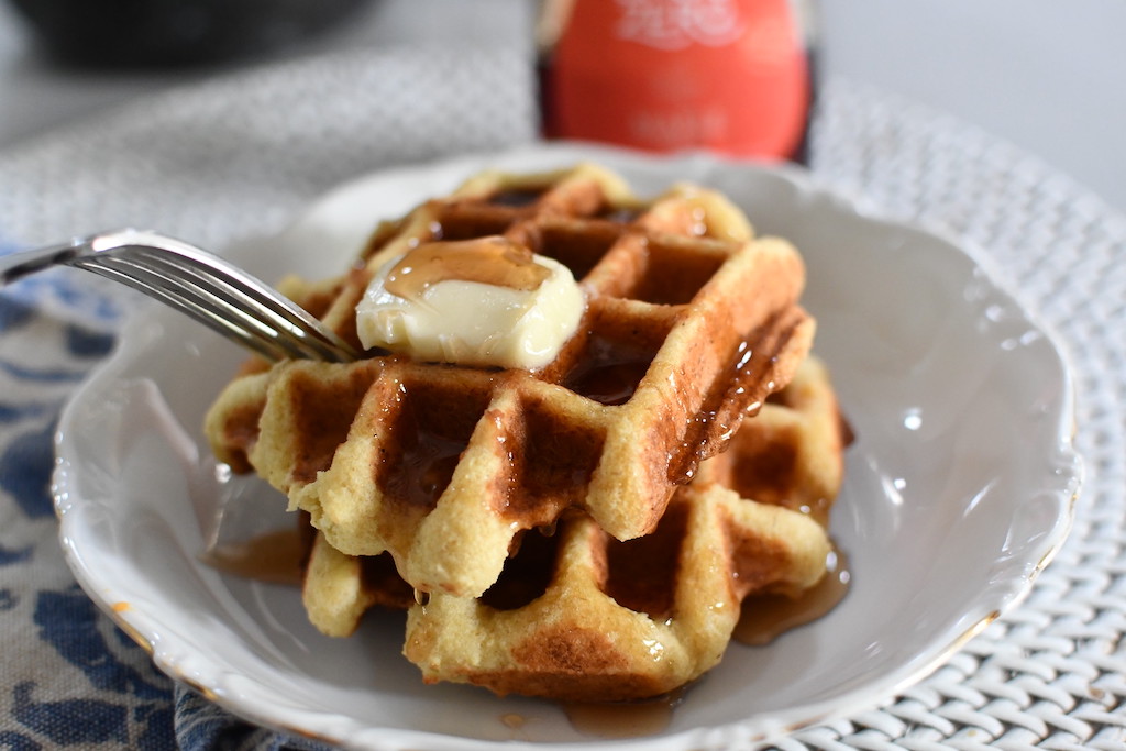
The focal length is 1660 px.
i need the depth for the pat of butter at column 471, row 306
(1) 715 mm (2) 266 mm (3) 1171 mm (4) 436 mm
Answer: (2)
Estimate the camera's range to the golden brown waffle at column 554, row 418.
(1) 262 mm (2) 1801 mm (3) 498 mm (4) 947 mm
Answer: (1)
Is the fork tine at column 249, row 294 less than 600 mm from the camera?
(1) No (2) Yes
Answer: (2)
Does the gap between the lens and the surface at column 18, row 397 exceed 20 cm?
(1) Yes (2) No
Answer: (1)
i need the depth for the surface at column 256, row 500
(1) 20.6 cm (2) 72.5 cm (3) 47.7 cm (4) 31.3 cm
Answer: (4)
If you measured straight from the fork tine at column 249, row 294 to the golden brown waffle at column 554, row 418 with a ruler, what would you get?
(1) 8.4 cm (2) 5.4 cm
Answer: (2)
